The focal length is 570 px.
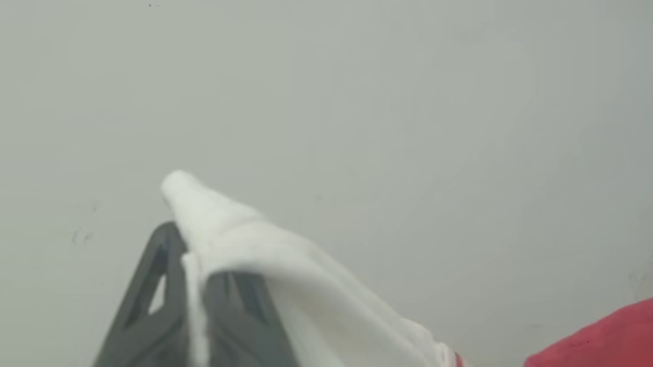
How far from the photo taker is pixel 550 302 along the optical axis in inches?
30.40

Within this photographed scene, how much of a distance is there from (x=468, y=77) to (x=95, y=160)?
441 millimetres

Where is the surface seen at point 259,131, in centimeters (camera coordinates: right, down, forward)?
(-7.3, -5.7, 62.2)

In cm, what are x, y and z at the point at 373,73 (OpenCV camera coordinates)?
(5.1, -12.4, 66.8)

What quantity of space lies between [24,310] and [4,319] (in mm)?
23

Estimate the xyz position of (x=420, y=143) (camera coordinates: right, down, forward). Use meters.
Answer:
(0.106, -0.046, 0.693)

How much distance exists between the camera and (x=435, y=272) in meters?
0.710

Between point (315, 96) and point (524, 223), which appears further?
point (524, 223)

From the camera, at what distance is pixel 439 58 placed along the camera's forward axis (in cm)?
69.7

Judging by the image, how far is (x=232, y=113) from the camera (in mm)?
610

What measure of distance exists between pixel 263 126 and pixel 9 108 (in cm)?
26.5

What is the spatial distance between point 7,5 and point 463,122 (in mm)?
521

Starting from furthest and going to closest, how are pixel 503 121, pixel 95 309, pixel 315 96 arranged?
pixel 503 121 > pixel 315 96 > pixel 95 309

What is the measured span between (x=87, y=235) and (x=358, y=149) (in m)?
0.316

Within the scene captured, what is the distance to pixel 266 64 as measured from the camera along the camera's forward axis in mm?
621

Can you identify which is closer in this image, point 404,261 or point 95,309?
point 95,309

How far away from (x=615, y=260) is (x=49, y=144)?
714 millimetres

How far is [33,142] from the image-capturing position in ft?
1.754

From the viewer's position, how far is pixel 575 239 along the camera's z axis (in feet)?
2.556

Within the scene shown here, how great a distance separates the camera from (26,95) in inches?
20.87

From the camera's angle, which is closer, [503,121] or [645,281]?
[503,121]

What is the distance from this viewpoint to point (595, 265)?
0.793m

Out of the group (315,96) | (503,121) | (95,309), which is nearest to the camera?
(95,309)
